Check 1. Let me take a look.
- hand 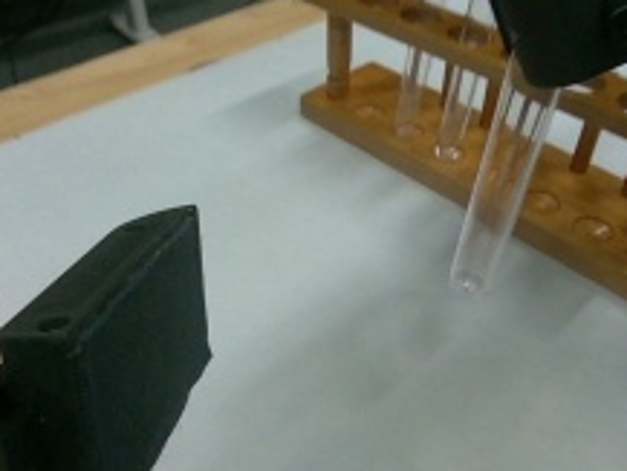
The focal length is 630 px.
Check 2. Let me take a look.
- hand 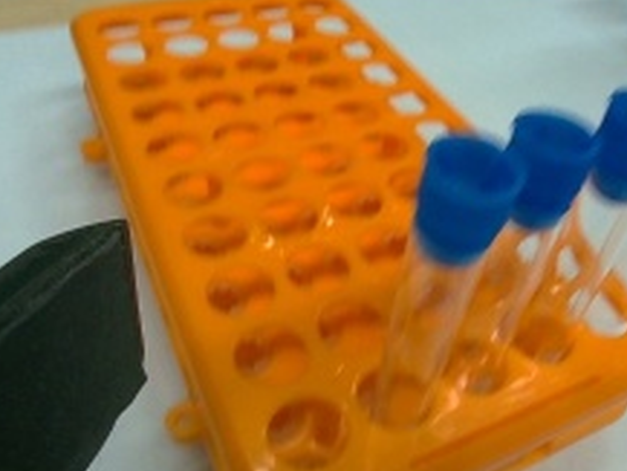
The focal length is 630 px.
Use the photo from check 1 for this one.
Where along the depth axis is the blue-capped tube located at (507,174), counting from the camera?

6.2 inches

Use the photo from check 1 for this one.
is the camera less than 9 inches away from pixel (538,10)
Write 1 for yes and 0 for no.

1

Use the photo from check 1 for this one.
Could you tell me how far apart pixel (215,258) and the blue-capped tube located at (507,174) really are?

7.2 inches

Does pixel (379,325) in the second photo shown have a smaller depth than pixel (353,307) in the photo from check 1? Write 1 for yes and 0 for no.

1

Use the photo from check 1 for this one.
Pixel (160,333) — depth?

3.3 inches

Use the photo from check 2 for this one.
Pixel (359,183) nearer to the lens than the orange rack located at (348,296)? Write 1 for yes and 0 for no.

0

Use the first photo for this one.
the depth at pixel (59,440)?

2.8 inches

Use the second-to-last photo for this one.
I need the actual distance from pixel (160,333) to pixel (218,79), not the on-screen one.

14.8 inches

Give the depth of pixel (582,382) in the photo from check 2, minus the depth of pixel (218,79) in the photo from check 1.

-11.1 inches

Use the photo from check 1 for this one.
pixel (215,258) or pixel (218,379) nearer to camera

pixel (218,379)

